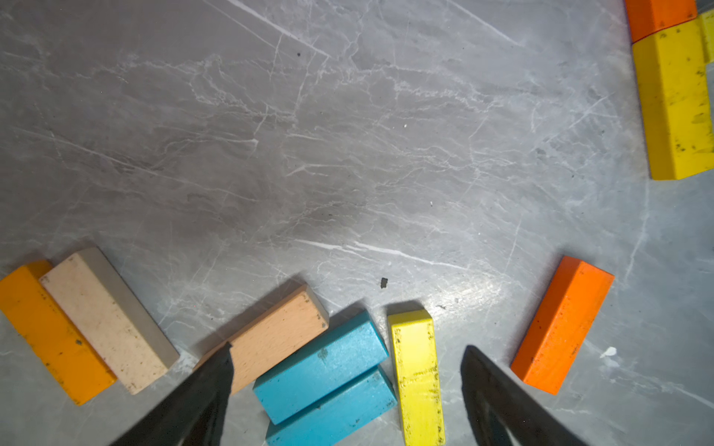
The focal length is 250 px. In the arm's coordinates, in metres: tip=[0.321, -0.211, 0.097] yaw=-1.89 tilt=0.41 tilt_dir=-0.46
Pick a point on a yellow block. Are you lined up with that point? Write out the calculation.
Yellow block: at (412, 326)
Going straight down, the gripper lands at: (342, 287)
Gap right in the image ≈ 0.047 m
Gap up in the image ≈ -0.021 m
Image right, in the arm's axes = (cos(yaw), sin(yaw)) = (cos(-1.89), sin(-1.89)) = (-0.314, -0.949)
Image up, in the arm's axes = (-sin(yaw), cos(yaw)) = (0.949, -0.314)
Move = gap right · image right + gap up · image up = 0.047 · (-0.314, -0.949) + (-0.021) · (0.949, -0.314) = (-0.035, -0.038) m
Goal = tip + move = (0.321, -0.211) + (-0.035, -0.038) = (0.286, -0.249) m
Length of the move = √((-0.035)² + (-0.038)²) = 0.052 m
Lined up (within 0.02 m)? 0.052 ≥ 0.02, so no
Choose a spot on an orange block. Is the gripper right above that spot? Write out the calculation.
Orange block: at (578, 288)
Going straight down, the gripper lands at: (342, 287)
Gap right in the image ≈ 0.162 m
Gap up in the image ≈ 0.000 m
Image right, in the arm's axes = (cos(yaw), sin(yaw)) = (cos(-1.89), sin(-1.89)) = (-0.314, -0.949)
Image up, in the arm's axes = (-sin(yaw), cos(yaw)) = (0.949, -0.314)
Move = gap right · image right + gap up · image up = 0.162 · (-0.314, -0.949) + 0.000 · (0.949, -0.314) = (-0.051, -0.154) m
Goal = tip + move = (0.321, -0.211) + (-0.051, -0.154) = (0.270, -0.365) m
Length of the move = √((-0.051)² + (-0.154)²) = 0.162 m
Lined up (within 0.02 m)? 0.162 ≥ 0.02, so no
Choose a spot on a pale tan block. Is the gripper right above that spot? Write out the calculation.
Pale tan block: at (87, 288)
Going straight down, the gripper lands at: (342, 287)
Gap right in the image ≈ -0.156 m
Gap up in the image ≈ 0.006 m
Image right, in the arm's axes = (cos(yaw), sin(yaw)) = (cos(-1.89), sin(-1.89)) = (-0.314, -0.949)
Image up, in the arm's axes = (-sin(yaw), cos(yaw)) = (0.949, -0.314)
Move = gap right · image right + gap up · image up = -0.156 · (-0.314, -0.949) + 0.006 · (0.949, -0.314) = (0.055, 0.146) m
Goal = tip + move = (0.321, -0.211) + (0.055, 0.146) = (0.376, -0.065) m
Length of the move = √(0.055² + 0.146²) = 0.156 m
Lined up (within 0.02 m)? 0.156 ≥ 0.02, so no
